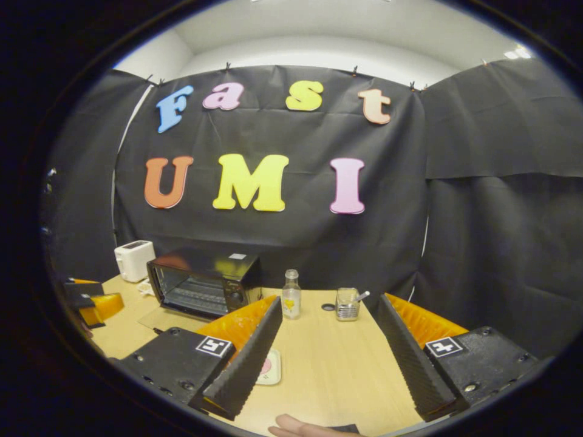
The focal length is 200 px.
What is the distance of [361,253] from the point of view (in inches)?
35.77

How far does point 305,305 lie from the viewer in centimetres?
66.5

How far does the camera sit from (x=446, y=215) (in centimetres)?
71.5

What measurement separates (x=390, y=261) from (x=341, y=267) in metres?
0.27

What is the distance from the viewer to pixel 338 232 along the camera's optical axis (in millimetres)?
909

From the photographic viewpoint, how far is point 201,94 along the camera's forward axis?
0.84 meters

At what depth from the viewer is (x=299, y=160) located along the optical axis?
900 mm

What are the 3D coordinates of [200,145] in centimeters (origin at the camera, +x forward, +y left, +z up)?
(88.1, 49.1, 42.4)

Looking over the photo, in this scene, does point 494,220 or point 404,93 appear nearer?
point 494,220

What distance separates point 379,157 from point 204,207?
918mm

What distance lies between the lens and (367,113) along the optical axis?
2.806 feet

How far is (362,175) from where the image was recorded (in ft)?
2.88

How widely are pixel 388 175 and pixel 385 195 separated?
0.402 feet

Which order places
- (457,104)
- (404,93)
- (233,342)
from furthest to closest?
1. (404,93)
2. (457,104)
3. (233,342)

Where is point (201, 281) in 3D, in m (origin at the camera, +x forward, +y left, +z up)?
(0.713, 0.385, -0.288)

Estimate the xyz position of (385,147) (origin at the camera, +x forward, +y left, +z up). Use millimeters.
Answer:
(855, -464, 421)

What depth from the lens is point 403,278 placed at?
0.90m

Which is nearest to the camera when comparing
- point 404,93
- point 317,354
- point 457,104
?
point 317,354

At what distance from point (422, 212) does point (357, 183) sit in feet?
1.35

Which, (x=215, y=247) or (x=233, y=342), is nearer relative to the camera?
(x=233, y=342)

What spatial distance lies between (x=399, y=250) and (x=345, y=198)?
43.2 centimetres

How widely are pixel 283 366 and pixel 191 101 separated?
4.539 ft

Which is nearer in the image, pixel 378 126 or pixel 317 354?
pixel 317 354
